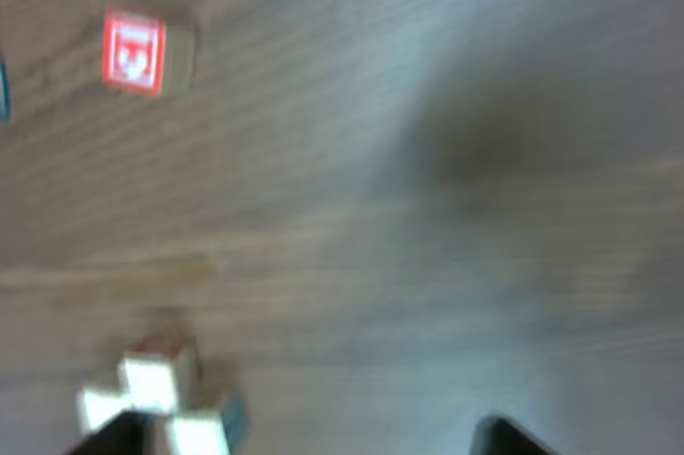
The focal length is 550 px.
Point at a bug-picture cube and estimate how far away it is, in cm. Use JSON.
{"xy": [205, 428], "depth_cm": 30.3}
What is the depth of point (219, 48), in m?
0.263
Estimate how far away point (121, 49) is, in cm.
24.3
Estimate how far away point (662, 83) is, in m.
0.223
